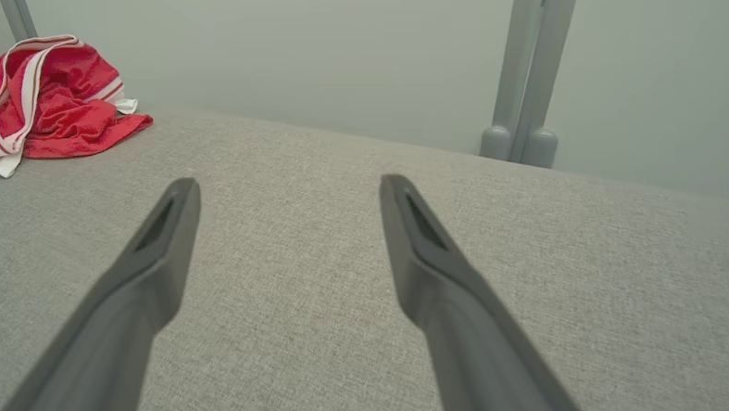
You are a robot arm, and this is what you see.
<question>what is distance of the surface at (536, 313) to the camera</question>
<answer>0.273 meters</answer>
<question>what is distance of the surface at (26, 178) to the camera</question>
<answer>0.361 meters</answer>
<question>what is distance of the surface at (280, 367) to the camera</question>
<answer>0.234 meters</answer>
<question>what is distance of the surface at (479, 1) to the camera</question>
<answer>0.611 meters</answer>
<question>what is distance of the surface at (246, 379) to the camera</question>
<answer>0.227 meters</answer>
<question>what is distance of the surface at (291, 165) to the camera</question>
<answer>0.386 meters</answer>
